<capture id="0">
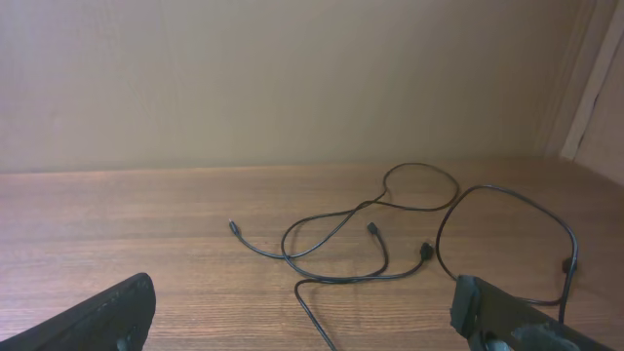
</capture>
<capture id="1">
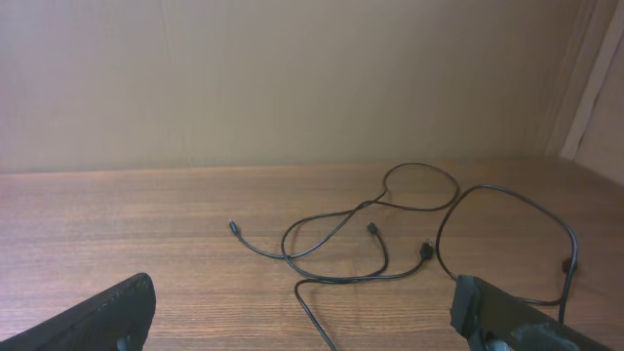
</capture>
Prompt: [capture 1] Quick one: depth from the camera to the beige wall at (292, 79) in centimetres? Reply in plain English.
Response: Looks like 58.7 centimeters.

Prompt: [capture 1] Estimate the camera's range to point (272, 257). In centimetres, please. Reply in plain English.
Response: It's about 38.9 centimeters away.

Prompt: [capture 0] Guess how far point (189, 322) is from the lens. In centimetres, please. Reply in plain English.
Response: I'd say 30.6 centimeters.

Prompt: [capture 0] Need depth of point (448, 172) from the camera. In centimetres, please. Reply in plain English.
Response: It's roughly 59.8 centimeters from the lens.

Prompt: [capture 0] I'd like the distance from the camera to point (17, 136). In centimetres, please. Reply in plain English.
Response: Close to 61.4 centimeters.

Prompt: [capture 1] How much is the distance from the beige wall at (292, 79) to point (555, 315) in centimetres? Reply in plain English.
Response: Approximately 50.2 centimeters.

